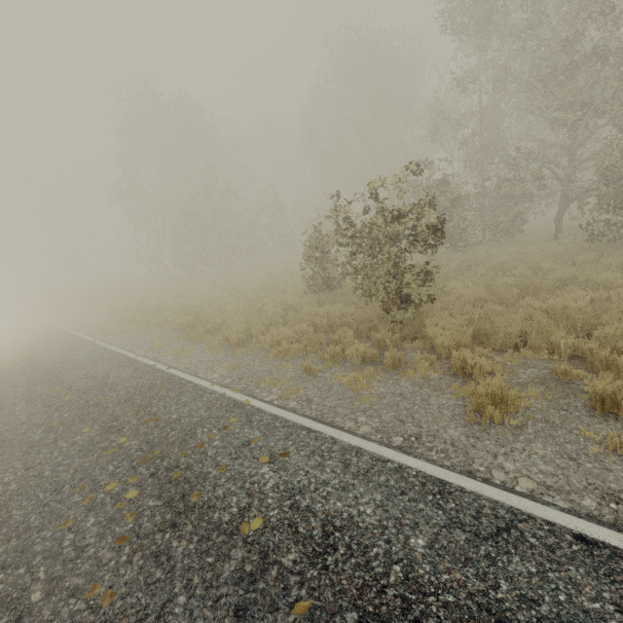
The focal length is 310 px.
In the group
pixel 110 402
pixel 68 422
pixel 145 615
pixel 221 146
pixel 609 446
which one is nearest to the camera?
pixel 145 615

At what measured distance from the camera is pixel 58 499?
3930 mm

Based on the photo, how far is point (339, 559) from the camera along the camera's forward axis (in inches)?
108

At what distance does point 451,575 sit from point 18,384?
10.3 m

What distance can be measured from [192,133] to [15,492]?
27.8 metres

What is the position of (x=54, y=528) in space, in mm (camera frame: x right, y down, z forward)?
(-2900, 2449, 3521)

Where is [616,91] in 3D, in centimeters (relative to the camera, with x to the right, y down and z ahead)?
(951, -687, 970)

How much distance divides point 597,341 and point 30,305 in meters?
34.0

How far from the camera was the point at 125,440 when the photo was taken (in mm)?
4934

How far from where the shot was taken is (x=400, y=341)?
740 cm

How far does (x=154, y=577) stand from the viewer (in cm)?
282

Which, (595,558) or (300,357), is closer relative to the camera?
(595,558)

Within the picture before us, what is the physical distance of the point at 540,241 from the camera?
49.5ft

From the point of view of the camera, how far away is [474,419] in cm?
440

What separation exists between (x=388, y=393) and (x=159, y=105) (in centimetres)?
2811

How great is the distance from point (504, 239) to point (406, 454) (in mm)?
16015

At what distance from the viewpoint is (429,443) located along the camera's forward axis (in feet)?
13.7

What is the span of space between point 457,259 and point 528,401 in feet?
36.6

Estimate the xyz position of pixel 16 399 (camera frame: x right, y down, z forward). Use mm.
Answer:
(-6780, 2022, 7148)

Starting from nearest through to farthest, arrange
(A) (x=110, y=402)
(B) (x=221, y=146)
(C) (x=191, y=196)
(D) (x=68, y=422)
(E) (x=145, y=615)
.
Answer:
(E) (x=145, y=615)
(D) (x=68, y=422)
(A) (x=110, y=402)
(C) (x=191, y=196)
(B) (x=221, y=146)

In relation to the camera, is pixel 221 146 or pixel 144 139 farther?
pixel 221 146
